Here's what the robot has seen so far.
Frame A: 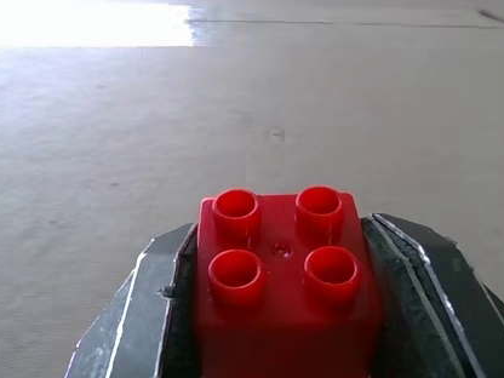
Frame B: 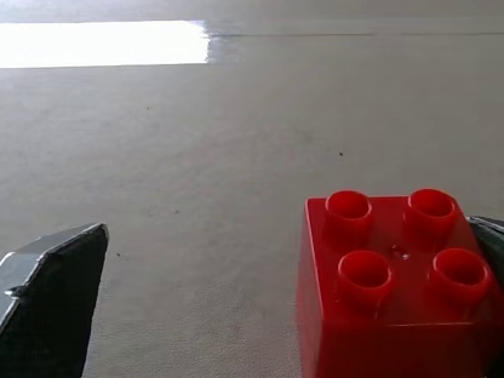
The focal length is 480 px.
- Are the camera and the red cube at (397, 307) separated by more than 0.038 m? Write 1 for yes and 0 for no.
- 1
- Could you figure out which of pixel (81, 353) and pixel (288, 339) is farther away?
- pixel (288, 339)
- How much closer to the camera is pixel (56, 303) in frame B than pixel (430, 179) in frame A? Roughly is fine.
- 0.08 m
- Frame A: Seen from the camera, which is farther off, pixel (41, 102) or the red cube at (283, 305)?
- pixel (41, 102)
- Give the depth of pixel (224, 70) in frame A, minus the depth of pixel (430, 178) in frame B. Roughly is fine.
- 0.05 m
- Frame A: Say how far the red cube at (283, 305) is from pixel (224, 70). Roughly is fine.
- about 0.15 m
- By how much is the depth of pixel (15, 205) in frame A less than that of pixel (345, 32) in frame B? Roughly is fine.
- 0.11 m
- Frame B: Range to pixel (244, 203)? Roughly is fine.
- about 0.15 m
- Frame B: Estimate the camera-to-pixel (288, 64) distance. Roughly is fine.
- about 0.22 m
